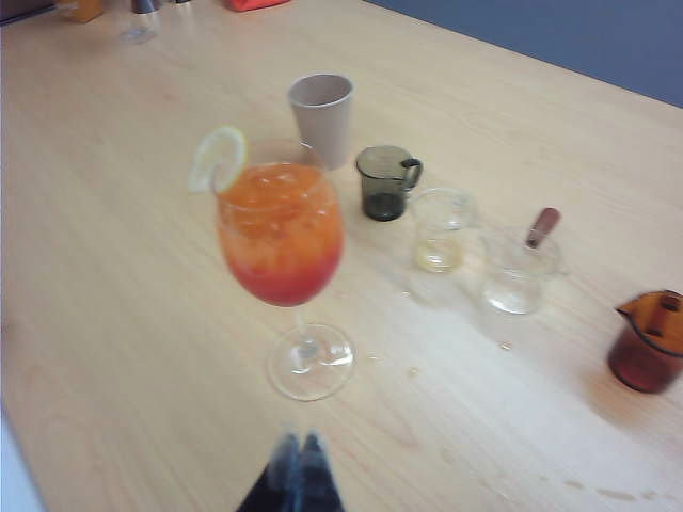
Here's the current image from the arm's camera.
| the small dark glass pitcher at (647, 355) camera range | 13.8 in |
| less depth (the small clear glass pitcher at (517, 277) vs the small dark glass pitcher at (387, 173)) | the small clear glass pitcher |
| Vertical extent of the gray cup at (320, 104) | 3.7 in |
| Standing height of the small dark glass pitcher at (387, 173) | 2.4 in |
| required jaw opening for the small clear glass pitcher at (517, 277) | 2.9 in |
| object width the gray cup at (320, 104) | 2.4 in |
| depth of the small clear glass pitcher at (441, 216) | 20.9 in |
